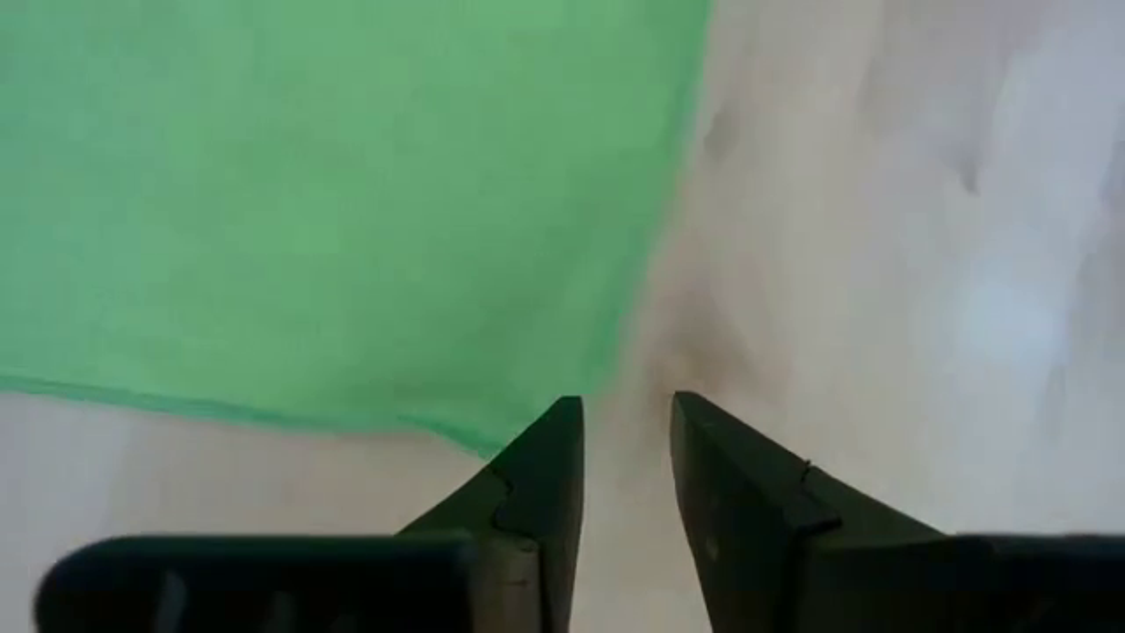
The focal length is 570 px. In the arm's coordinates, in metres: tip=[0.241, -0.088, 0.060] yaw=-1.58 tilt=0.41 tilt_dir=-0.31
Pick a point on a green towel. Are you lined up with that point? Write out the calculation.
Green towel: at (338, 187)
Spot straight below the gripper: (577, 396)
Gap right in the image: about -0.068 m
Gap up in the image: about 0.058 m
Image right, in the arm's axes = (cos(yaw), sin(yaw)) = (cos(-1.58), sin(-1.58)) = (-0.009, -1.000)
Image up, in the arm's axes = (-sin(yaw), cos(yaw)) = (1.000, -0.009)
Move = gap right * image right + gap up * image up = -0.068 * (-0.009, -1.000) + 0.058 * (1.000, -0.009) = (0.059, 0.067) m
Target = tip + move = (0.241, -0.088) + (0.059, 0.067) = (0.300, -0.021) m
Distance to move = sqrt(0.059^2 + 0.067^2) = 0.089 m
Lined up (within 0.02 m)? 0.089 >= 0.02, so no
